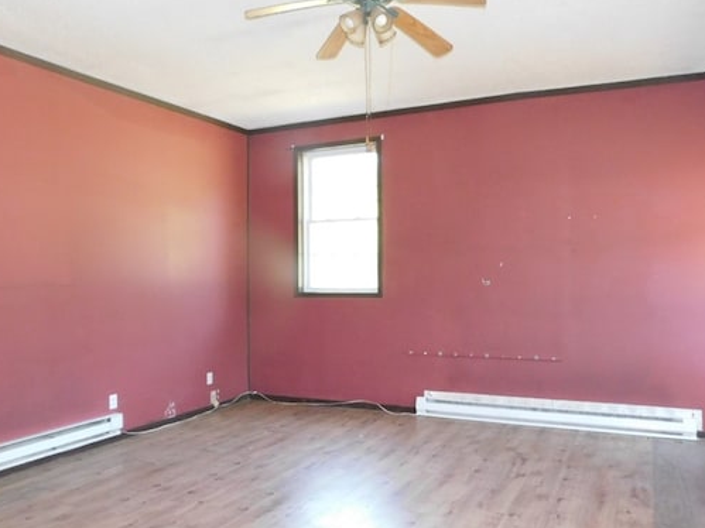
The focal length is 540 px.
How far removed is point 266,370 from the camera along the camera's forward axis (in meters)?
5.82

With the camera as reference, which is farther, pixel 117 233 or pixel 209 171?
pixel 209 171

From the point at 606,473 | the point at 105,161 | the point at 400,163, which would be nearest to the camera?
the point at 606,473

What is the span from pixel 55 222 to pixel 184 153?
4.76 ft

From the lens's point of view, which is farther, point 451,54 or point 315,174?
point 315,174

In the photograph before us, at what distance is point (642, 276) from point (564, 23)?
214 cm

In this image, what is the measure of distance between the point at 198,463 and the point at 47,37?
3.00 m

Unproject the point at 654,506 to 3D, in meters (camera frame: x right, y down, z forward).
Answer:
(1.69, 1.35, 2.91)

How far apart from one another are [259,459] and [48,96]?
9.85 ft

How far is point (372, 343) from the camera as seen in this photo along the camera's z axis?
17.4 feet

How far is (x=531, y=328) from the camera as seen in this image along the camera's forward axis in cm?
462

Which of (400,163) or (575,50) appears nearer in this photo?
(575,50)

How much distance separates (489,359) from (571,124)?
2.16m

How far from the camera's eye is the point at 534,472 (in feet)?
11.4

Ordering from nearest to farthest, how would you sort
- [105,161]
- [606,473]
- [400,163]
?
[606,473]
[105,161]
[400,163]

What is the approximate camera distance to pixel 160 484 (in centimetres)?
349

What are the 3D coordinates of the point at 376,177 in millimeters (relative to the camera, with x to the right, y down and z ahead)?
(244, -861, 5355)

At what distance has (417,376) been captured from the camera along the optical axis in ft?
16.6

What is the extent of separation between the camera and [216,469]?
3.74 m

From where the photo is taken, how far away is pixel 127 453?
13.5 feet

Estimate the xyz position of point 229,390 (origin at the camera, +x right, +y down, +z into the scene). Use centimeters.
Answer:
(-125, 130, 565)

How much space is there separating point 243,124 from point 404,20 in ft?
11.6

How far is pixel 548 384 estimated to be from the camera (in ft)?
14.9
